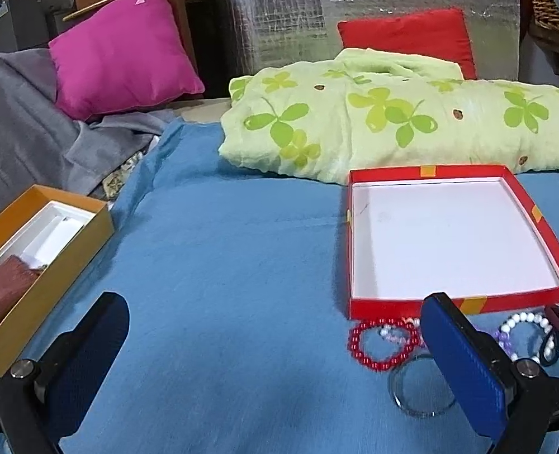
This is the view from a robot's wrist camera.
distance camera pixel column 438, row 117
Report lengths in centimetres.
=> The camera is separated from pixel column 438, row 117 by 49.9 centimetres.
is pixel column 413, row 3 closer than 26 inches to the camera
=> No.
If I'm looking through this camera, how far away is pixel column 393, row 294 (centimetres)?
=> In camera coordinates, pixel column 393, row 294 has a depth of 34.7 centimetres.
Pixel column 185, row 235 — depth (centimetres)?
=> Pixel column 185, row 235 appears at a camera distance of 49.7 centimetres.
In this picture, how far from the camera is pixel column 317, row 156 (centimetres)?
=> In this image, the depth of pixel column 317, row 156 is roughly 53.9 centimetres.
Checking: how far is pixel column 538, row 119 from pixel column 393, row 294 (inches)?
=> Pixel column 538, row 119 and pixel column 393, row 294 are 16.6 inches apart.
